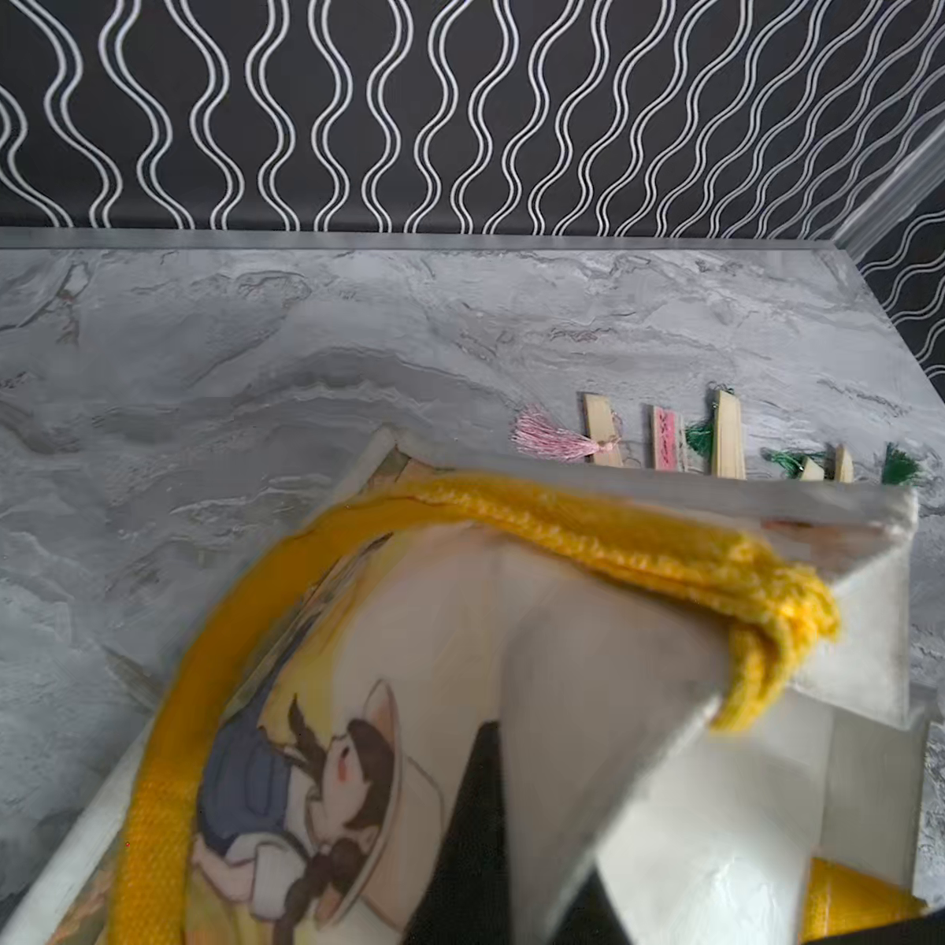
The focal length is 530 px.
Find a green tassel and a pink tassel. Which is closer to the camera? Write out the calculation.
Green tassel: at (903, 470), depth ≈ 55.2 cm
Pink tassel: at (546, 441), depth ≈ 42.9 cm
Depths: 42.9 < 55.2
Answer: pink tassel
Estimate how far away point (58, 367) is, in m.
0.338
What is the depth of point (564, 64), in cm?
42.3
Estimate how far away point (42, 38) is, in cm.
31.2
